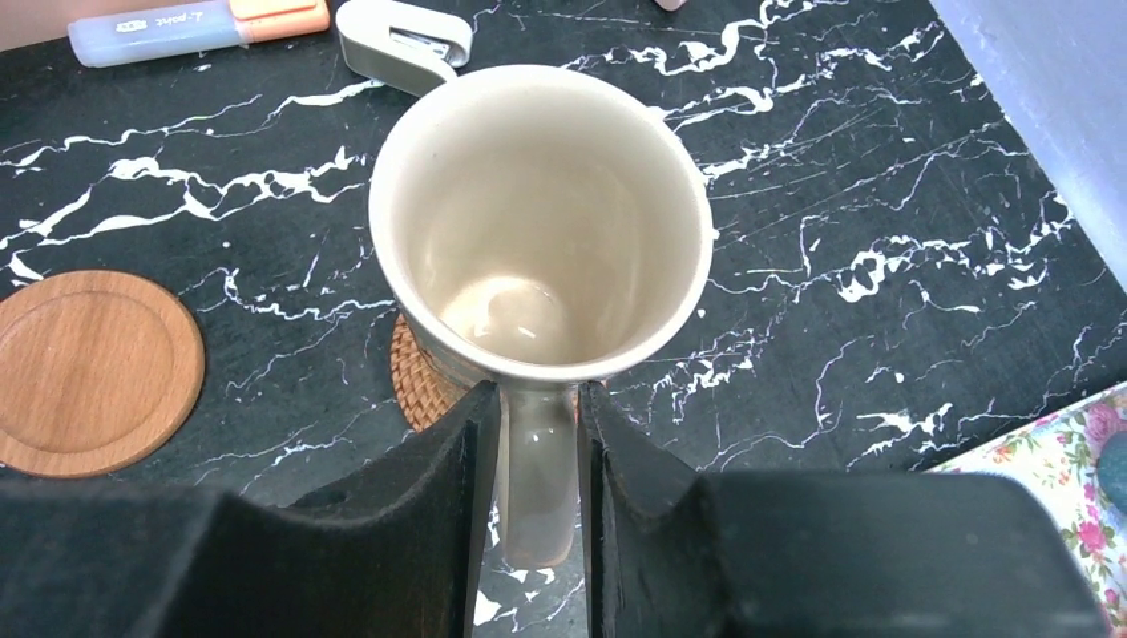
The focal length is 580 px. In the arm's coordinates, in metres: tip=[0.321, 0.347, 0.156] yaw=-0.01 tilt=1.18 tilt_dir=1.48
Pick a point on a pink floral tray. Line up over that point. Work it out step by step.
Pink floral tray: pixel (1046, 452)
Going straight down, the gripper lands at: (534, 393)
Error right in the image ~ 0.324 m
Error up in the image ~ -0.002 m
Image right, in the arm's axes = (cos(yaw), sin(yaw)) = (cos(-0.01), sin(-0.01)) = (1.000, -0.010)
Image up, in the arm's axes = (-sin(yaw), cos(yaw)) = (0.010, 1.000)
Move = error right * image right + error up * image up = 0.324 * (1.000, -0.010) + (-0.002) * (0.010, 1.000) = (0.324, -0.005) m
Goal = tip + move = (0.321, 0.347) + (0.324, -0.005) = (0.645, 0.342) m
Distance to move = sqrt(0.324**2 + (-0.005)**2) = 0.324 m
Lined up already (within 0.02 m)? 0.324 >= 0.02, so no
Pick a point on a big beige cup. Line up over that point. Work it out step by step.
Big beige cup: pixel (537, 205)
Going straight down, the gripper lands at: (534, 393)
Error right in the image ~ 0.003 m
Error up in the image ~ 0.065 m
Image right, in the arm's axes = (cos(yaw), sin(yaw)) = (cos(-0.01), sin(-0.01)) = (1.000, -0.010)
Image up, in the arm's axes = (-sin(yaw), cos(yaw)) = (0.010, 1.000)
Move = error right * image right + error up * image up = 0.003 * (1.000, -0.010) + 0.065 * (0.010, 1.000) = (0.004, 0.065) m
Goal = tip + move = (0.321, 0.347) + (0.004, 0.065) = (0.325, 0.412) m
Distance to move = sqrt(0.004**2 + 0.065**2) = 0.065 m
Lined up already (within 0.02 m)? 0.065 >= 0.02, so no
